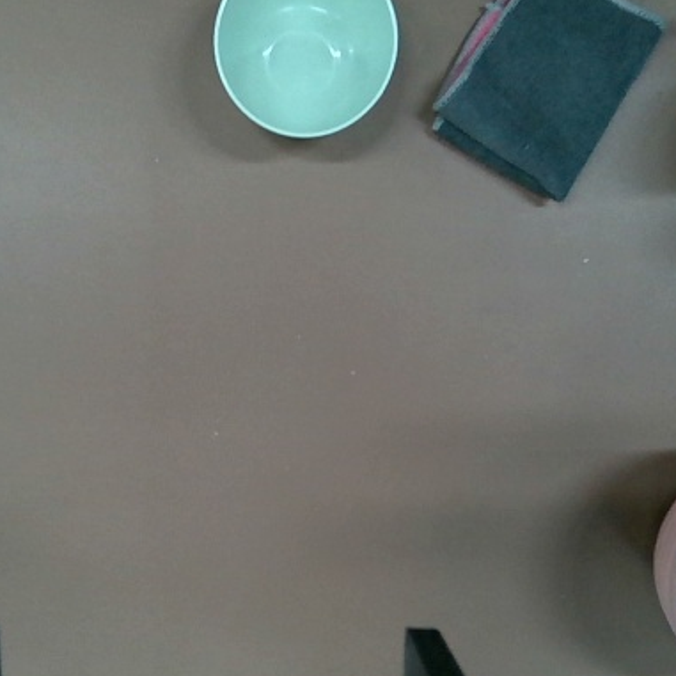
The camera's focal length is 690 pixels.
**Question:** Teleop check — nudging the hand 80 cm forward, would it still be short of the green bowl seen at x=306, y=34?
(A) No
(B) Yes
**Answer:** A

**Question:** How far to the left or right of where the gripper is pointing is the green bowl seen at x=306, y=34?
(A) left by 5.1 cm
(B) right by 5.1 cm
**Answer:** B

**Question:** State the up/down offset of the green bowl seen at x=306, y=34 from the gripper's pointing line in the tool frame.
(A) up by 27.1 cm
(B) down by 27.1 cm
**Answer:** A

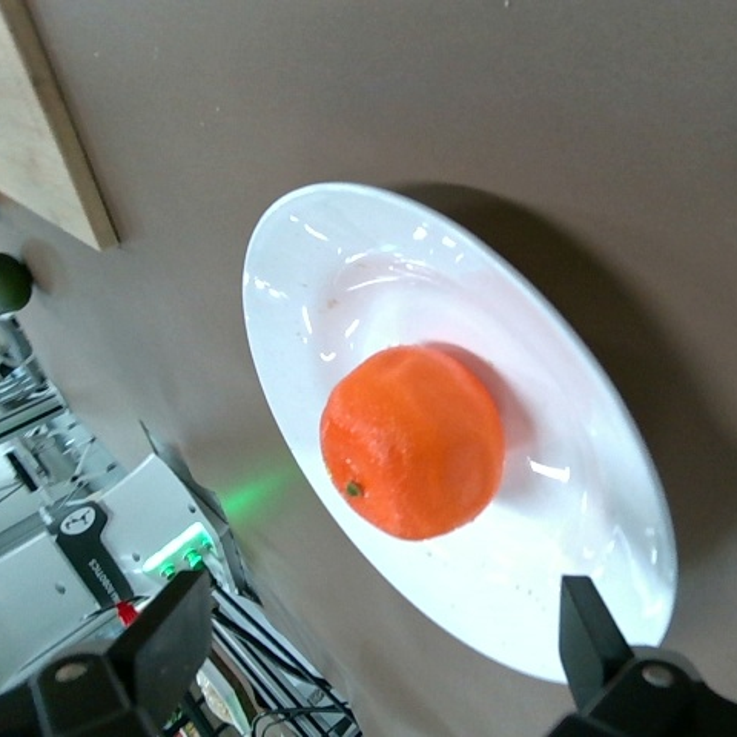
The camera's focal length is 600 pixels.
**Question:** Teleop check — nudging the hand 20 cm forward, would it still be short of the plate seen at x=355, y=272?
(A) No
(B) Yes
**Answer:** A

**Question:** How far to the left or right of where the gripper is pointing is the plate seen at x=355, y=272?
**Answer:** Left by 1.7 cm

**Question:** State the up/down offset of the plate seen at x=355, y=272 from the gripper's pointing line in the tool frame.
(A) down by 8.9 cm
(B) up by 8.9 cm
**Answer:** B

